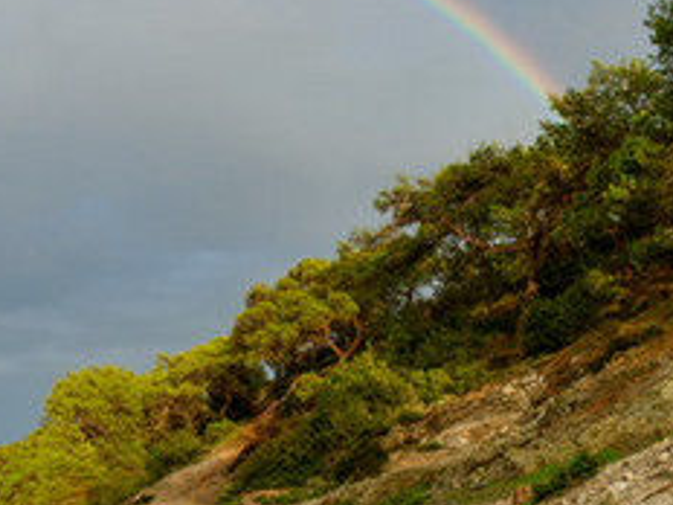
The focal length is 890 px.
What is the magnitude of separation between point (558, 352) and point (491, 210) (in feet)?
26.1

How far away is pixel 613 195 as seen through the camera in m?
24.6

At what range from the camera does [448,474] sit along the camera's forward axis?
22.6 metres

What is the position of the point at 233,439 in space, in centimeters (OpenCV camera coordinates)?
(-545, 935, 4352)

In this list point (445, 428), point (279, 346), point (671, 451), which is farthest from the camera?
point (279, 346)

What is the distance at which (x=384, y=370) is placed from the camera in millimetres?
32982

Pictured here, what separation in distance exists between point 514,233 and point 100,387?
21491 mm

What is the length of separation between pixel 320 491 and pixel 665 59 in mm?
17565

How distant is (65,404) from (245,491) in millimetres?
14782

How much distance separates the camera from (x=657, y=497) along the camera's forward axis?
517 inches

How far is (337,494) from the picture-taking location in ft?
82.2

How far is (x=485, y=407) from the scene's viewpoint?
27348 millimetres

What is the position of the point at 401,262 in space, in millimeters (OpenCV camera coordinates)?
(2626, 547, 42326)

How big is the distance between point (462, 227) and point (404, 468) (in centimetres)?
1706

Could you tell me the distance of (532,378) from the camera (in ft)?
91.4

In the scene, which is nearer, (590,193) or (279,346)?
(590,193)

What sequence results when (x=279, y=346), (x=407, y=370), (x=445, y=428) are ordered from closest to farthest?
1. (x=445, y=428)
2. (x=407, y=370)
3. (x=279, y=346)

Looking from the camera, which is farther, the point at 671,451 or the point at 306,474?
the point at 306,474

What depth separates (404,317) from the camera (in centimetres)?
4534

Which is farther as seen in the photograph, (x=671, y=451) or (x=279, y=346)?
(x=279, y=346)

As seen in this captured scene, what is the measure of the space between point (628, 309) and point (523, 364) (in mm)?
3858

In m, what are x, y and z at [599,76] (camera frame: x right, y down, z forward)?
(9.19, -6.35, 34.41)

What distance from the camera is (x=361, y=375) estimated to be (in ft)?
108
